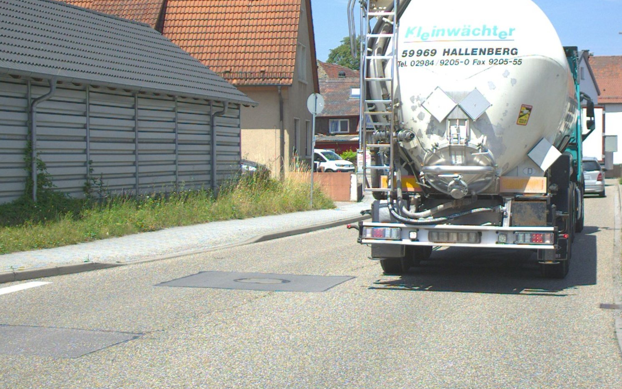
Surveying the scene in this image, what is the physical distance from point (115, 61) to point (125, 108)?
1.24 metres

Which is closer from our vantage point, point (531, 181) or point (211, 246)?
point (531, 181)

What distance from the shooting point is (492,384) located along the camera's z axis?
10409 mm

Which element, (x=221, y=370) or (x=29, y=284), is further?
(x=29, y=284)

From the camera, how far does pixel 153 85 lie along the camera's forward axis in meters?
30.8

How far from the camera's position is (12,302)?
49.9ft

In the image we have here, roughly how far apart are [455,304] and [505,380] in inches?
208

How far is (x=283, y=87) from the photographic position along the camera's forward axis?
48.5 m

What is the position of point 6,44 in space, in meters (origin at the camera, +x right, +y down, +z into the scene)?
(-5.47, -2.67, 25.69)

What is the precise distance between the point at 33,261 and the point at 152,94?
11281mm

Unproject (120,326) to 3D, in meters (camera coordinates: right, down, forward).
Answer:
(-1.76, 1.21, 13.18)

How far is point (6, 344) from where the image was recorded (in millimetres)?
11918

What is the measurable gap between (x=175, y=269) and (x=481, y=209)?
493 cm

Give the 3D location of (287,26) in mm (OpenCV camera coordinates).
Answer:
(-820, -5873, 50372)

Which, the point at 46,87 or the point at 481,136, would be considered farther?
the point at 46,87

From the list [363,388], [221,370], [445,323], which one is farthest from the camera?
[445,323]

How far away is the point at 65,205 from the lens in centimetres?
2624

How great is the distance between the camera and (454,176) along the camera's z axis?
16080 mm

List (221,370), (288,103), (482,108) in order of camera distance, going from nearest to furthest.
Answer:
1. (221,370)
2. (482,108)
3. (288,103)

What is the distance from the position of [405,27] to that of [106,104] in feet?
44.6

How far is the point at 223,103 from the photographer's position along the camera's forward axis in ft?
121

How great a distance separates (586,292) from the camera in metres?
17.7

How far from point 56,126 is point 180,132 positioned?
705cm
